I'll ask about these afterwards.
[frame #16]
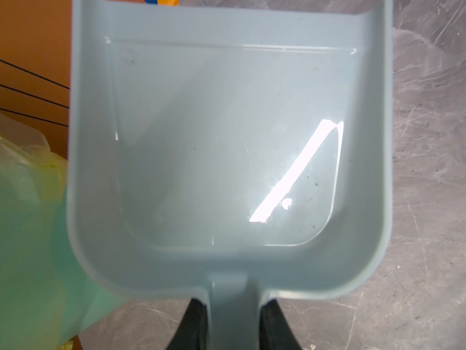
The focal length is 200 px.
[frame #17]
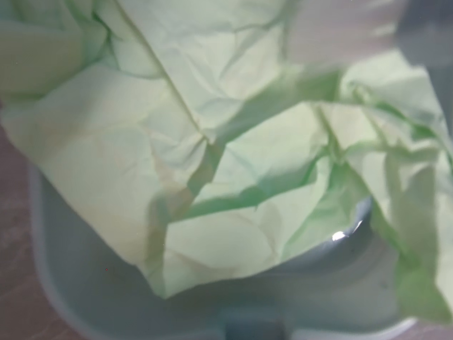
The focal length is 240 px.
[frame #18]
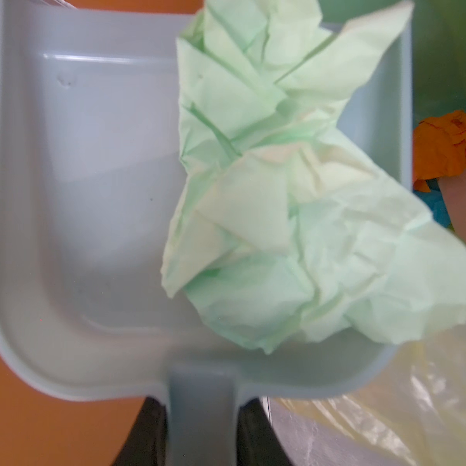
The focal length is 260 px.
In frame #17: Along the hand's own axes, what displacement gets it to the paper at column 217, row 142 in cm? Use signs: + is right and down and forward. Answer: -1.0, -6.7, +0.5
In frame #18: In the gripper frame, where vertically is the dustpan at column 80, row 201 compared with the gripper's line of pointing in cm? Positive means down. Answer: -5.3
